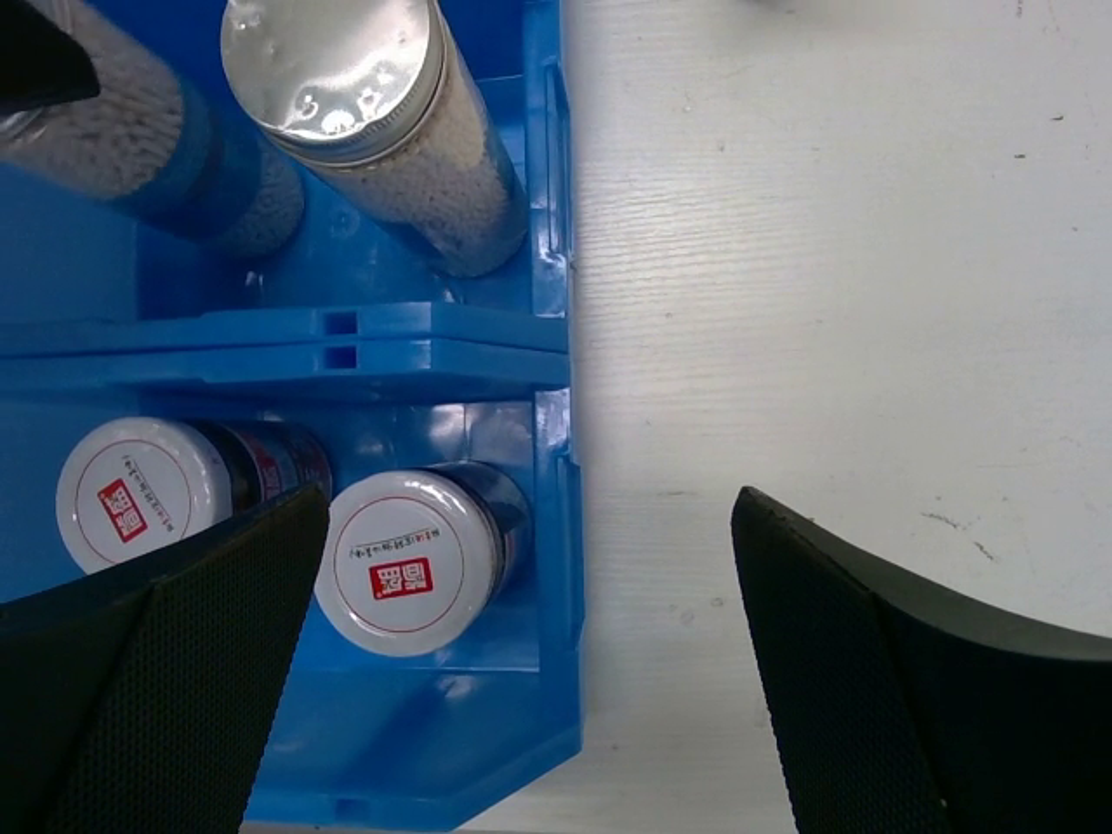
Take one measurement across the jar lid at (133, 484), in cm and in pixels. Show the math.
Physical size ≈ 6.1 cm
Endpoints: (55, 514), (218, 453)
Size in the image = √((218 − 55)² + (514 − 453)²) = 174 px
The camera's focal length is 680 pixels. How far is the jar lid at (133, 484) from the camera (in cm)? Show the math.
Distance from the camera = focal length × physical size ÷ size in the image = 680 × 6.1 ÷ 174 = 23.8 cm
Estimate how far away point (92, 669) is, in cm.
7.6
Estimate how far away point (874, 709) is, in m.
0.08
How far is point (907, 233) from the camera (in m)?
0.29
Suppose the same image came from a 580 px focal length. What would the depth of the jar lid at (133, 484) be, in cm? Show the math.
Distance from the camera = focal length × physical size ÷ size in the image = 580 × 6.1 ÷ 174 = 20.3 cm
